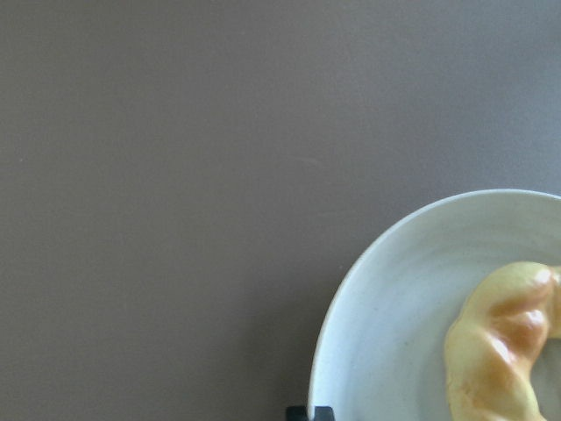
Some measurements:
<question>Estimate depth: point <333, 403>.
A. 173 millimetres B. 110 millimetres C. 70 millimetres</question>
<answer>A. 173 millimetres</answer>
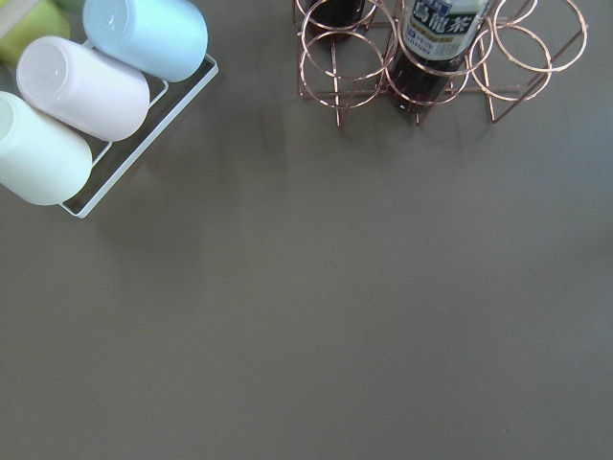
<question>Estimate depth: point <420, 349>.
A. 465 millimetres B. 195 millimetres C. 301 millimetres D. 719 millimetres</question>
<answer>A. 465 millimetres</answer>
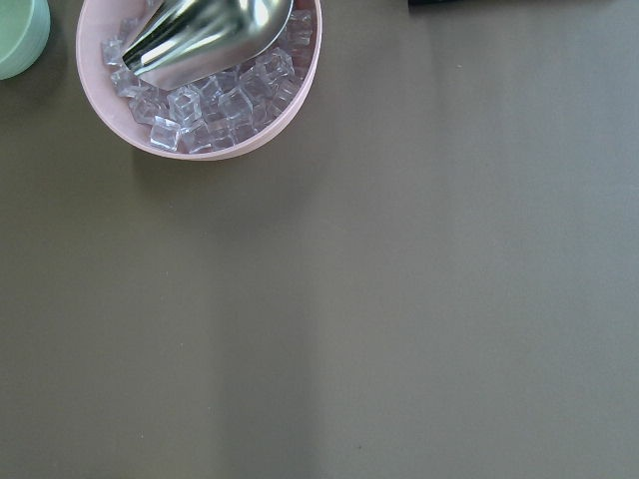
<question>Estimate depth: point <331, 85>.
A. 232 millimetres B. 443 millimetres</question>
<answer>B. 443 millimetres</answer>
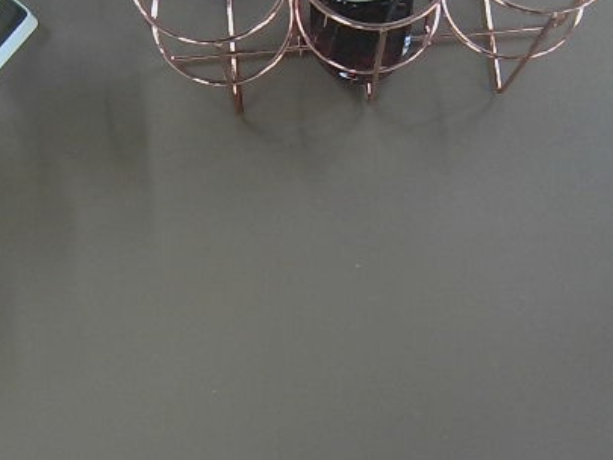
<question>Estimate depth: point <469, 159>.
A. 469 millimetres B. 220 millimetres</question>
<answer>A. 469 millimetres</answer>
